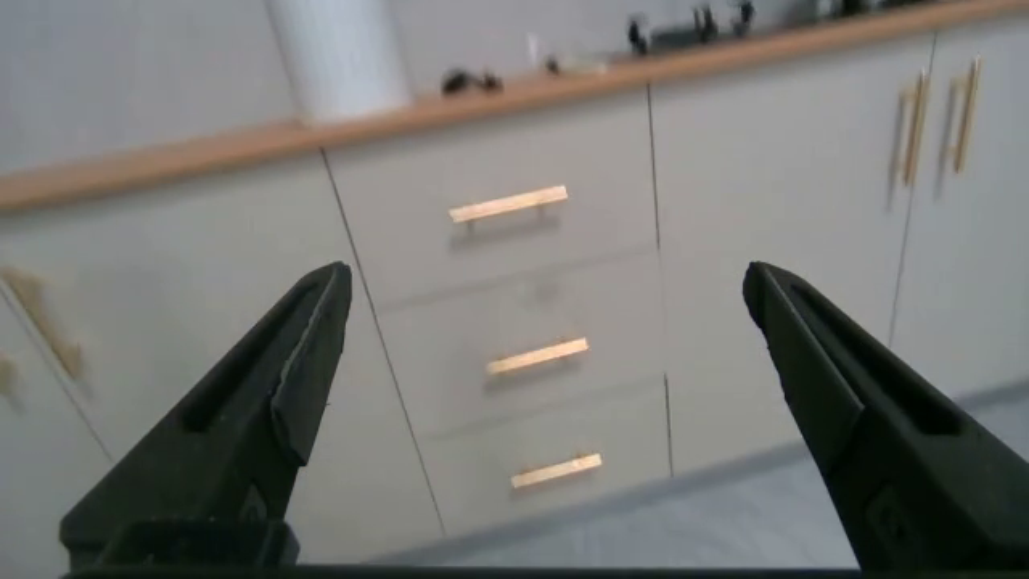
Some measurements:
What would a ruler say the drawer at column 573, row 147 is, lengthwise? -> 0.420 m.
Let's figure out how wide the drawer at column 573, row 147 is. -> 0.211 m.
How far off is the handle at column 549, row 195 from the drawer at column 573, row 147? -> 0.071 m.
